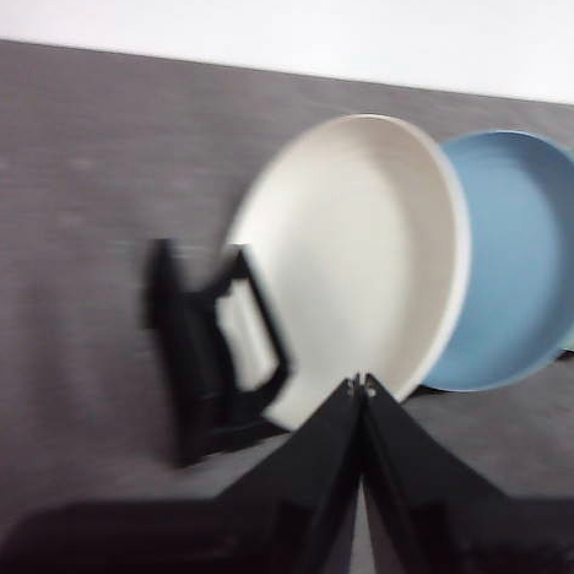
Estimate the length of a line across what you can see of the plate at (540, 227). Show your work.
Actual size ≈ 18.2 cm
Edge pixels: (512, 381), (531, 135)
Apparent size = sqrt((531 - 512)^2 + (381 - 135)^2) = 247 px
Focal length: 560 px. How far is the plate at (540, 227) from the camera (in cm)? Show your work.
Depth = focal length * actual size / apparent size = 560 * 18.2 / 247 = 41.3 cm
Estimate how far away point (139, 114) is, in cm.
57.0
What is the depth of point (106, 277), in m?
0.418
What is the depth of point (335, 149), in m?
0.405
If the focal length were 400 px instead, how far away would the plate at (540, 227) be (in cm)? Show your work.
Depth = focal length * actual size / apparent size = 400 * 18.2 / 247 = 29.5 cm
